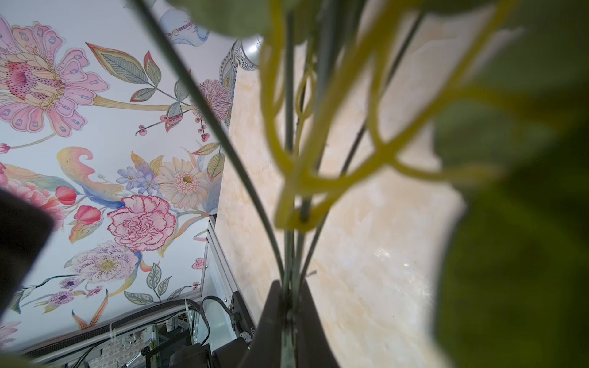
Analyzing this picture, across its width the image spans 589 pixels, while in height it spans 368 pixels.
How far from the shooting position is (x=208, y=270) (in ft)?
1.895

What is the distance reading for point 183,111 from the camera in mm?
429

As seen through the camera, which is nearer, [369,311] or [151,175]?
[369,311]

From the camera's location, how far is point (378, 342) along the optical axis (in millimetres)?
172

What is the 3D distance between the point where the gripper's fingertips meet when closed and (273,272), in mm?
227

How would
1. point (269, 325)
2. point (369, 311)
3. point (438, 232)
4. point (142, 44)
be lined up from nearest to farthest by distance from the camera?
point (269, 325) → point (438, 232) → point (369, 311) → point (142, 44)

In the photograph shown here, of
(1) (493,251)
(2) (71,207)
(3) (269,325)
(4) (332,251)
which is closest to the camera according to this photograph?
(3) (269,325)

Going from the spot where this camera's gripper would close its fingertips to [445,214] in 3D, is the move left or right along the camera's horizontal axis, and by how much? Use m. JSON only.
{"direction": "right", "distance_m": 0.101}

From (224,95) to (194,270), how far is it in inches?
19.49

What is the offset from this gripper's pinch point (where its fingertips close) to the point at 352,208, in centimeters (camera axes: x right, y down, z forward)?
(5.9, -2.3, 9.4)

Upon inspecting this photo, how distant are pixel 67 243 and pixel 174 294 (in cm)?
31.3

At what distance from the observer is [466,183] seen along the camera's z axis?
0.405 ft

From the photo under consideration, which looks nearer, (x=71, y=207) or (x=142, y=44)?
(x=142, y=44)

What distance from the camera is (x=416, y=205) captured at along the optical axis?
5.74 inches

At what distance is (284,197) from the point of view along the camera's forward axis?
0.274 feet

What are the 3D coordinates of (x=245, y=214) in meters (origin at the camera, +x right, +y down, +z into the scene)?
(-0.078, 0.065, 0.379)

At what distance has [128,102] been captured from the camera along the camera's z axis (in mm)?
376

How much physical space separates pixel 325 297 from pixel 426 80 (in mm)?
206

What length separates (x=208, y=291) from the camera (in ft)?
1.940

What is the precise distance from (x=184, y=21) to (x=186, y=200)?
36.0cm

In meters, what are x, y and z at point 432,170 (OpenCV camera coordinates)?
(0.097, -0.004, 0.137)

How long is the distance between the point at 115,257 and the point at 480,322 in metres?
0.647

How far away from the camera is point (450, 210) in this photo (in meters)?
0.130

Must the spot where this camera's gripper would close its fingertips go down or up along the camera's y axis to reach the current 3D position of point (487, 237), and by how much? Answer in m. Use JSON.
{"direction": "up", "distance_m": 0.018}

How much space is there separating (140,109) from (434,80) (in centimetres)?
45.8

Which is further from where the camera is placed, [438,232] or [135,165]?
[135,165]

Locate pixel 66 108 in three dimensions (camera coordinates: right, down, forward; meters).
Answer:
(-0.362, -0.104, 0.336)
